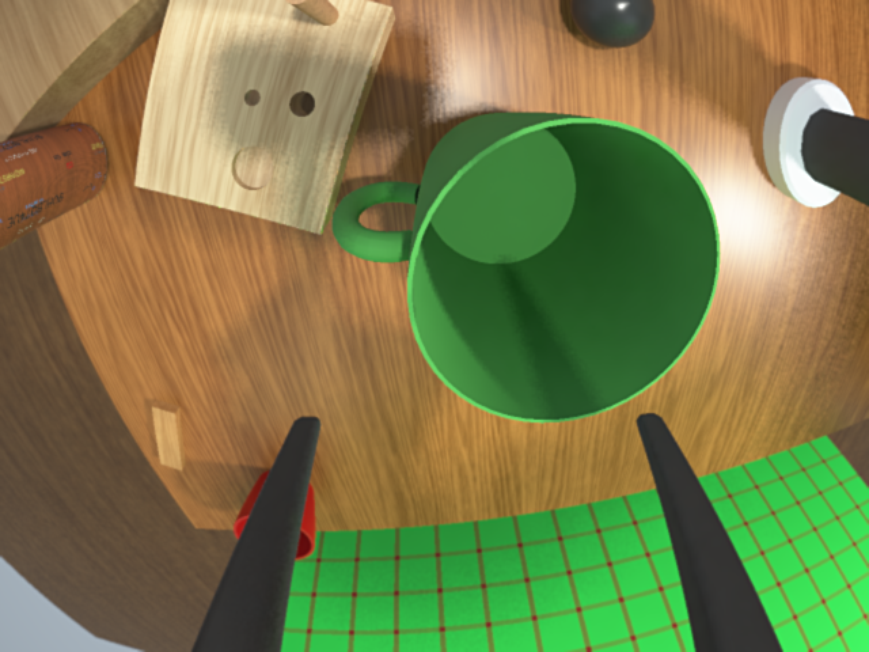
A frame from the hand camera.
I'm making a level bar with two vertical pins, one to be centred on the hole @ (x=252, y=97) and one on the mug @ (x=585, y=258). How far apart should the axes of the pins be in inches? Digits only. 5.3
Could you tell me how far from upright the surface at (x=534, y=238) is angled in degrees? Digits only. 90
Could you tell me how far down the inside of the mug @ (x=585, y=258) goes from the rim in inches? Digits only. 4.9
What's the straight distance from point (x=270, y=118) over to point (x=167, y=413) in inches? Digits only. 9.4
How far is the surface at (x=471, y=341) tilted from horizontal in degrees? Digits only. 88
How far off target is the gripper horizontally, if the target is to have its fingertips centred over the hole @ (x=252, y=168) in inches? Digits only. 4.0
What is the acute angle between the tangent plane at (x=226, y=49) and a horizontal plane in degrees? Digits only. 0
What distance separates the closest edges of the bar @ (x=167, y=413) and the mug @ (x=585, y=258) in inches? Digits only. 9.0
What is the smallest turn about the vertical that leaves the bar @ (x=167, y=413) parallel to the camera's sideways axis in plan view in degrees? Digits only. 73
